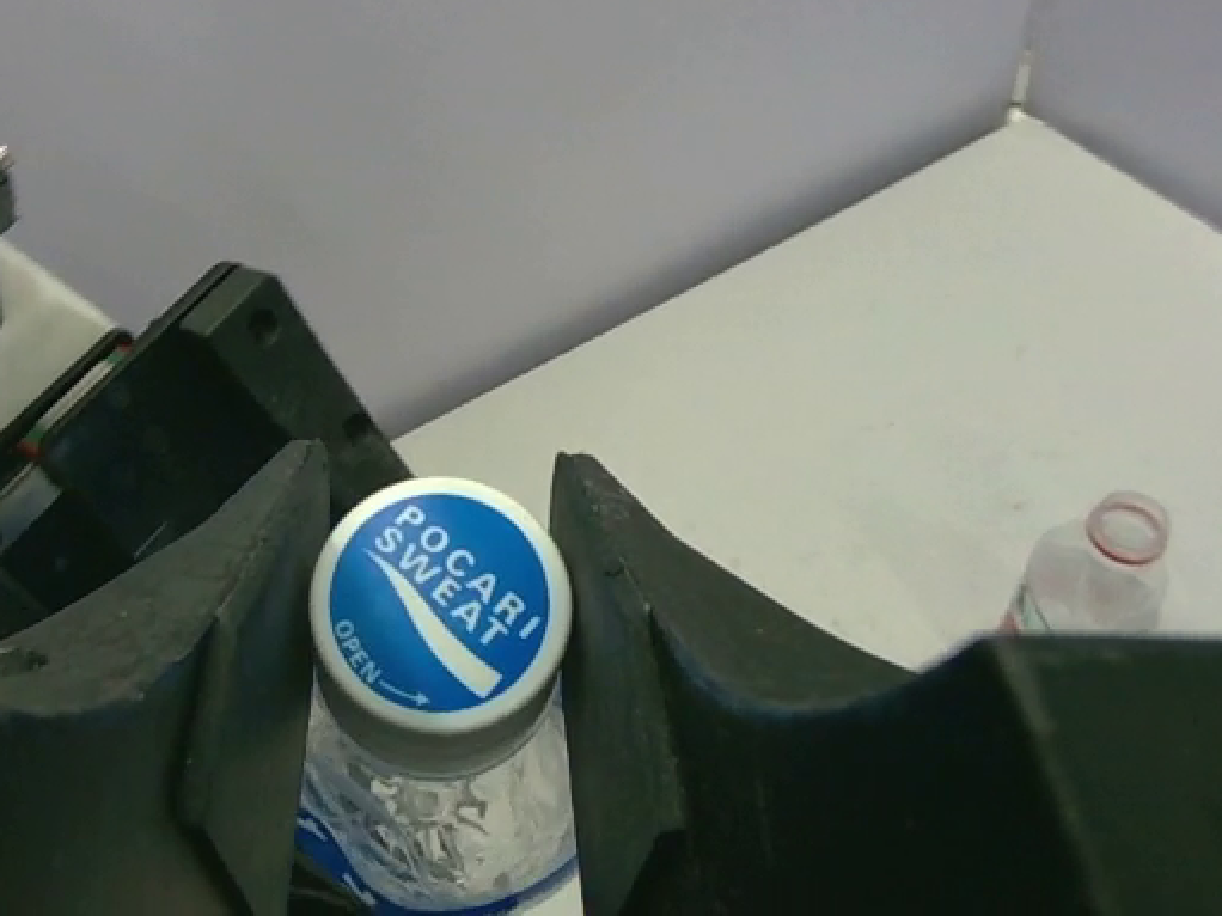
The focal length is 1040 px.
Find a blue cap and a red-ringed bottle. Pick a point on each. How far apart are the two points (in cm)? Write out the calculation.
Blue cap: at (443, 596), depth ≈ 11.5 cm
Red-ringed bottle: at (1098, 575), depth ≈ 48.9 cm
Difference across the image ≈ 31.7 cm
Depth difference = 48.9 - 11.5 = 37.4 cm
Total distance = √(difference across the image² + depth difference²) = √(31.7² + 37.4²) = 49.0 cm
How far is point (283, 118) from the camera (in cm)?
60.7
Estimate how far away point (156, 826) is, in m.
0.063
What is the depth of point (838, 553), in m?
0.672
